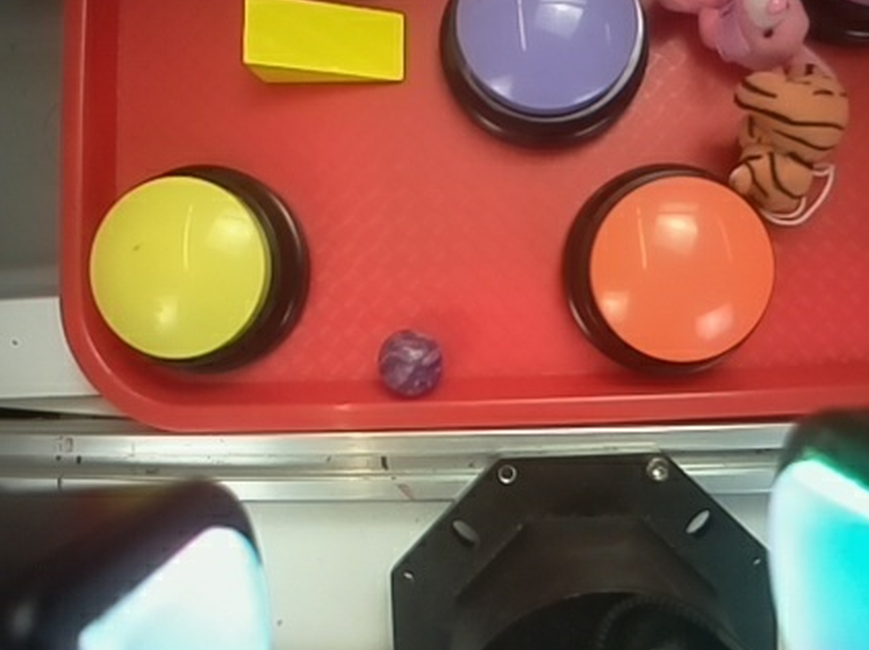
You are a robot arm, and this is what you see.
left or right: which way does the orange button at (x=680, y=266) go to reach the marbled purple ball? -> Left.
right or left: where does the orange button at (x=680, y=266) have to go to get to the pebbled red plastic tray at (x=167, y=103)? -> Left.
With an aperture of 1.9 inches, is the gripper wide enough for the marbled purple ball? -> Yes.
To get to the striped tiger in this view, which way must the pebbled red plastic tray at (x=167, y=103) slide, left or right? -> Right.
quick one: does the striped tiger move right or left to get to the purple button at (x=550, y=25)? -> Left.
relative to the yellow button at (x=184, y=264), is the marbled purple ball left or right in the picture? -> Right.
